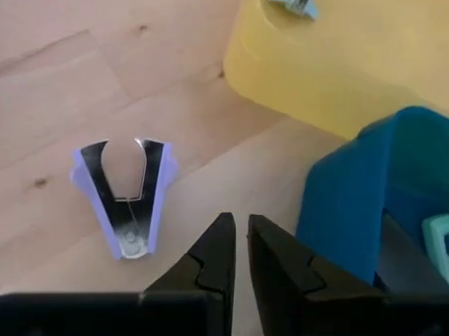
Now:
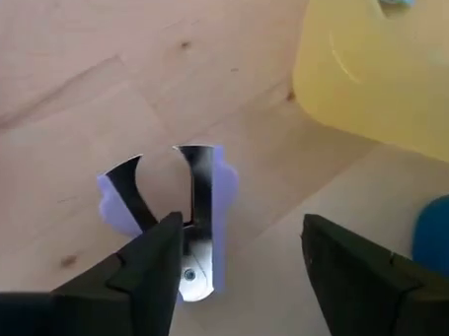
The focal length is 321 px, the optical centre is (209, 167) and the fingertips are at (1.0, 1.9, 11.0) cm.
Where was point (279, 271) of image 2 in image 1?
[199, 214]
